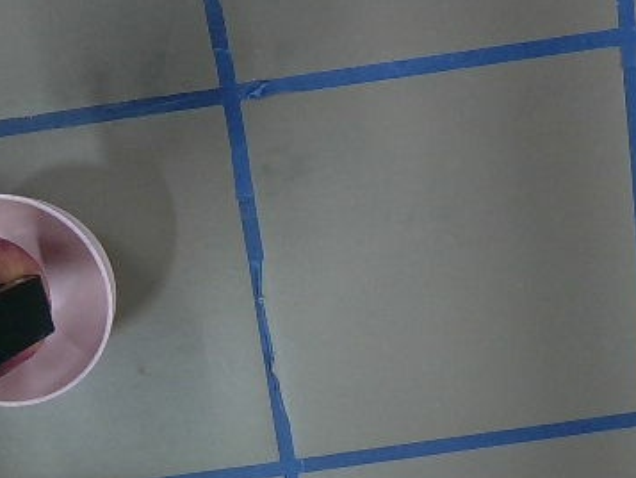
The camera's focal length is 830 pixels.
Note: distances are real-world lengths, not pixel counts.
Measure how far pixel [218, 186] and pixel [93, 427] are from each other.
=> 0.178 metres.
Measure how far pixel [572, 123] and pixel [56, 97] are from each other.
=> 0.309 metres.
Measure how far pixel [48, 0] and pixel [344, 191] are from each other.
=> 0.205 metres.
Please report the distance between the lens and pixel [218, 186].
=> 0.507 metres.
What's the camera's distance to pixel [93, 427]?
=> 0.544 metres.
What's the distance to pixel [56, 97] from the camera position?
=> 0.500 metres.
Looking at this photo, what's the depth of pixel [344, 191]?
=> 0.505 metres.
